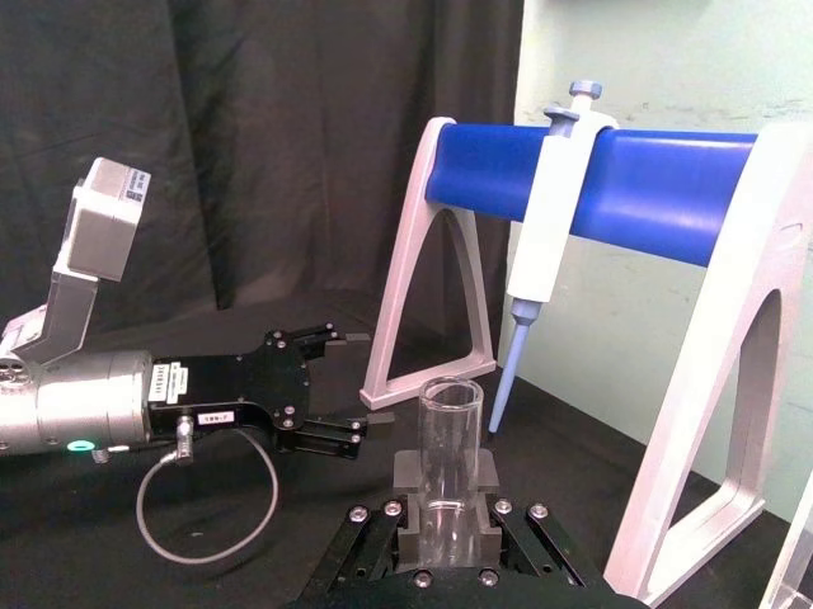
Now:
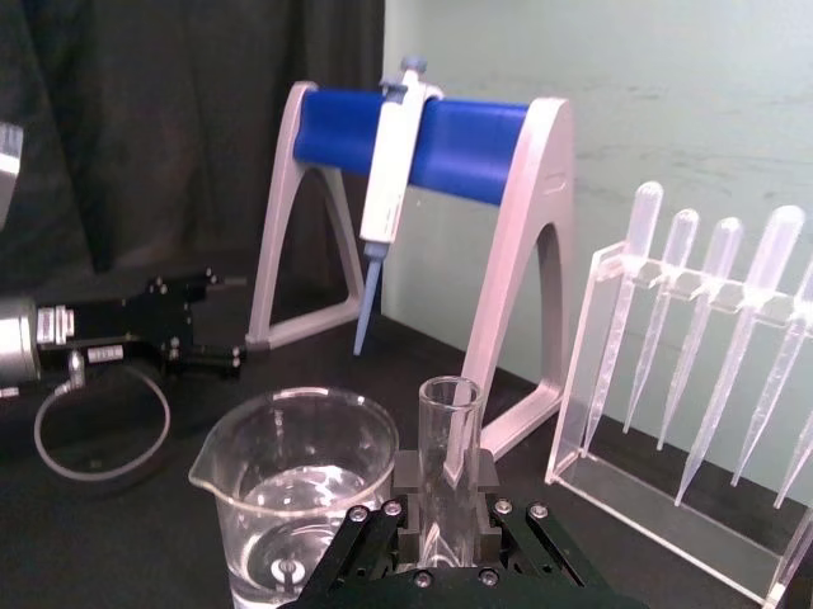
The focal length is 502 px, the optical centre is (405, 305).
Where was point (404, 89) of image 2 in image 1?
[575, 119]
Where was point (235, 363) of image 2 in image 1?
[354, 438]
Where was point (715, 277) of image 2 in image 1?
out of view
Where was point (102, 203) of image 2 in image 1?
[229, 240]
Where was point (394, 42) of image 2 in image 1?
[528, 74]
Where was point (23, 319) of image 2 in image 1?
[137, 376]
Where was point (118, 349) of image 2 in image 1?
[229, 413]
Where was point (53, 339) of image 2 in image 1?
[165, 398]
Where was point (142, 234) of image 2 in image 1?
[264, 271]
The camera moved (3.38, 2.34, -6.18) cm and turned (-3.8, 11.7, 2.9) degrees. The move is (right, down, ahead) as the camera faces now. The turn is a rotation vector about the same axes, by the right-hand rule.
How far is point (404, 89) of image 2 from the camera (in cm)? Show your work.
In image 1: (575, 119)
Lens distortion: small
Corrected for the turn = (575, 119) rotated by (3.8, -11.7, -2.9) degrees = (460, 84)
Disparity in x = 460 - 404 = 56 px
Pixels from centre = 460 - 405 = 55 px
Depth = (focal length × move right - pixels from centre × move ahead) / disparity = (502 × 3.38 - 55 × (-6.18)) / 56 = (1696.76 - (-339.9)) / 56 = 2036.66 / 56 = 36.4 cm
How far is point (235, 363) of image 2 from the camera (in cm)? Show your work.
In image 1: (354, 438)
Lens distortion: small
Corrected for the turn = (354, 438) rotated by (3.8, -11.7, -2.9) degrees = (255, 413)
Disparity in y = 413 - 363 = 50 px
Pixels from centre = 413 - 305 = 108 px
Depth = (focal length × move down - pixels from centre × move ahead) / disparity = (502 × 2.34 - 108 × (-6.18)) / 50 = (1174.68 - (-667.44)) / 50 = 1842.12 / 50 = 36.8 cm
